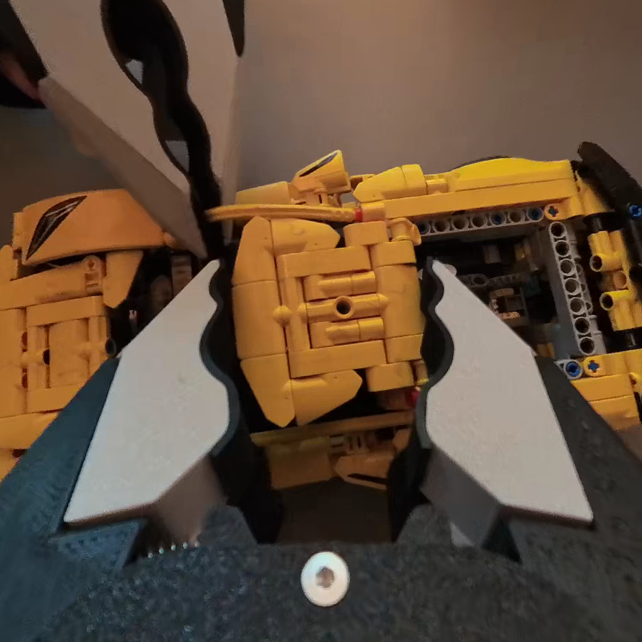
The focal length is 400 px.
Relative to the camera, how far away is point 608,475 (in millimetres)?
65

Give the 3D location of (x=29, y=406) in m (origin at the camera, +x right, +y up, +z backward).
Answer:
(-0.105, -0.031, -0.148)

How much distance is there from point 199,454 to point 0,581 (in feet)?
0.095

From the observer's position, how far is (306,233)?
0.132 meters

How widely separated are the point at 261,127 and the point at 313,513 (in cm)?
20.0

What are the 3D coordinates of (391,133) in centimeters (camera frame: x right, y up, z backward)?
(4.0, 10.5, -21.7)

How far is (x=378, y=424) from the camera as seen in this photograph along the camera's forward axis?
0.141 metres

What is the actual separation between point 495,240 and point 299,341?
0.102m

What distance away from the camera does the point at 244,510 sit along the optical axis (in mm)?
178

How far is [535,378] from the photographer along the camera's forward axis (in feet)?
0.274

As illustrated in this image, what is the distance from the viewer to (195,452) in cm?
7.1

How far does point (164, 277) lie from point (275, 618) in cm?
13.5

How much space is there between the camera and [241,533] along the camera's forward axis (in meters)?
0.059

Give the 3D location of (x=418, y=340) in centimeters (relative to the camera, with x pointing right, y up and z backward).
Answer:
(3.2, -0.6, -13.0)

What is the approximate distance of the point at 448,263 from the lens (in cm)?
16.9

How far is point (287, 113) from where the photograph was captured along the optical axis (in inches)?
8.55
